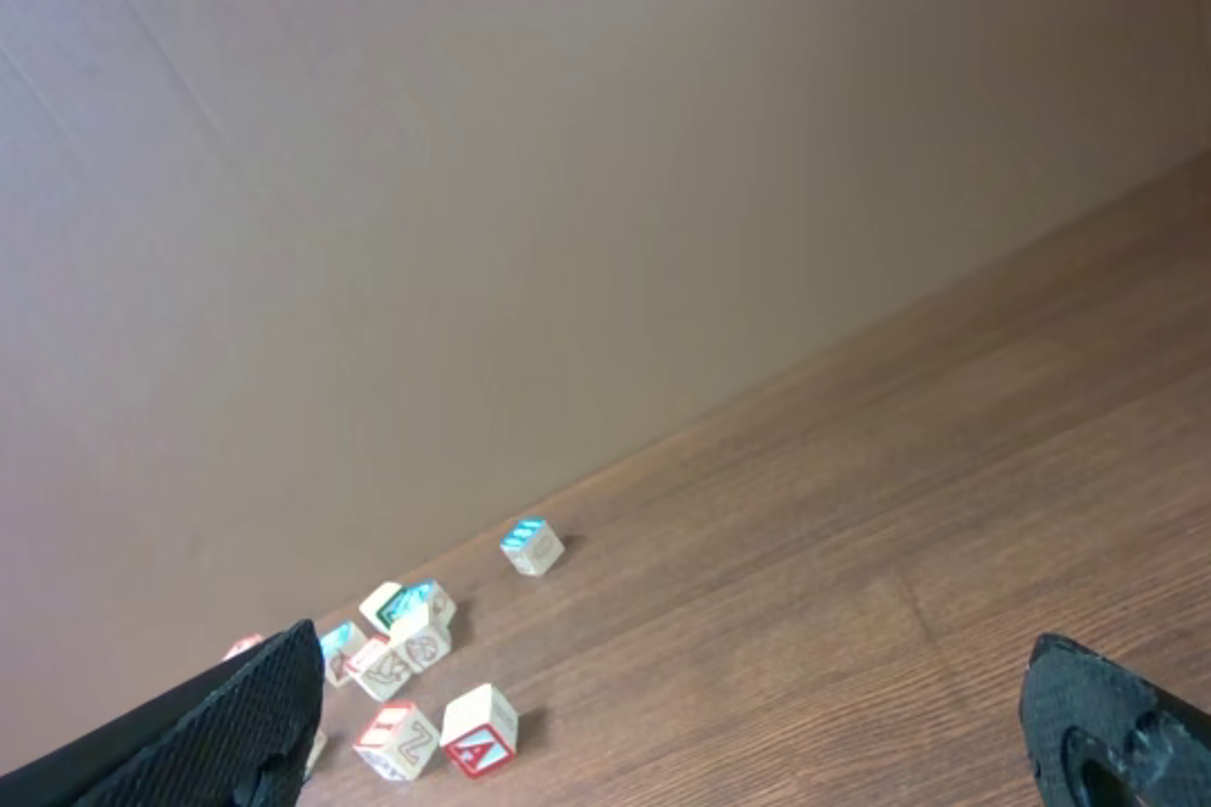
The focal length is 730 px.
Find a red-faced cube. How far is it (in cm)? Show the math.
Location: (483, 720)
Edges: (444, 750), (514, 715)
Size in pixels = sqrt((514 - 444)**2 + (750 - 715)**2) = 78 px
Physical size ~ 3.9 cm
Distance from the camera = focal length * physical size / size in pixels = 730 * 3.9 / 78 = 36.5 cm
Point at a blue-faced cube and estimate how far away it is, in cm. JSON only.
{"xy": [532, 548], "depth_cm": 54.0}
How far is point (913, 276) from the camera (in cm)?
61.4
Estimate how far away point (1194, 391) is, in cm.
37.1
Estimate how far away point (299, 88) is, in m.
0.52
